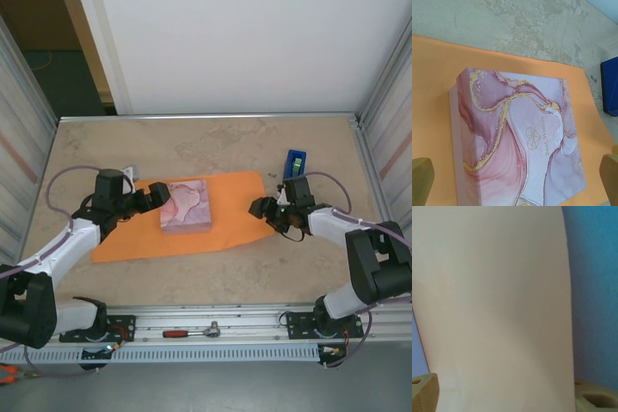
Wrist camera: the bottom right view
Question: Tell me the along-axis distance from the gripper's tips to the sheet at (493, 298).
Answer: roughly 2 in

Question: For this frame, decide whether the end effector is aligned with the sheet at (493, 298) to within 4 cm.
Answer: yep

